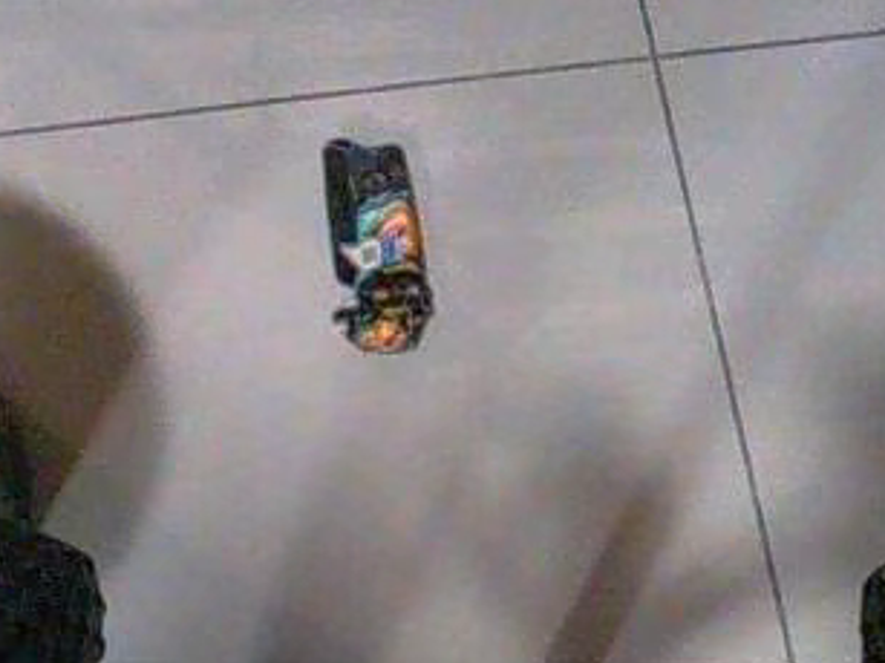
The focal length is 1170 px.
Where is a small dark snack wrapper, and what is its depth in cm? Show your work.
Pixel: (379, 240)
Endpoints: (368, 145), (388, 351)
Apparent span = √((388 − 368)² + (351 − 145)²) = 207 px
Real span ≈ 12.5 cm
Distance from the camera = focal length × real span / apparent span = 1170 × 12.5 / 207 = 70.7 cm
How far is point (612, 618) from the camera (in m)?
0.682
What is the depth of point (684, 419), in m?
0.707
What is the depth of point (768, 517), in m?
0.703
